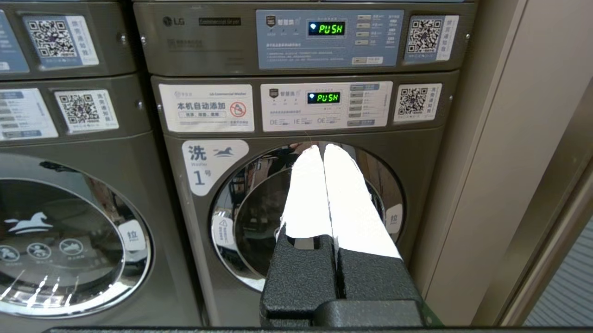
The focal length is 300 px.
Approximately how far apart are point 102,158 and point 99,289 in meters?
0.437

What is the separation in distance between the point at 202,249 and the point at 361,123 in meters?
0.545

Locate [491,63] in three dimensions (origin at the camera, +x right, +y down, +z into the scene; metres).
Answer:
(0.420, -0.227, 0.641)

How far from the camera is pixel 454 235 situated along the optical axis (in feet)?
2.886

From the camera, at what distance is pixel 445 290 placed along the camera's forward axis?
100.8cm

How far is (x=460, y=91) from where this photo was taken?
0.716 metres

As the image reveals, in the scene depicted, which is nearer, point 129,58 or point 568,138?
point 129,58

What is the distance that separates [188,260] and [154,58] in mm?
601

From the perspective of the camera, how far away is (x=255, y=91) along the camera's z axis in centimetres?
61.2

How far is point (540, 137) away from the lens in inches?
28.81

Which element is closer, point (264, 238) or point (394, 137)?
point (394, 137)

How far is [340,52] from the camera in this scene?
58.8 cm

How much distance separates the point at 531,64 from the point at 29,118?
104.8cm

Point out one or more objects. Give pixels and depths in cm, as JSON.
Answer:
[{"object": "beige wall", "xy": [500, 162], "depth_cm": 75.9}]

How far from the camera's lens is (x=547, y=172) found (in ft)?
2.525

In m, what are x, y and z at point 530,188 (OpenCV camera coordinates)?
(0.641, 0.057, 0.813)

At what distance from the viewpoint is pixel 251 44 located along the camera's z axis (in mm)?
565

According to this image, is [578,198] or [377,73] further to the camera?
[578,198]
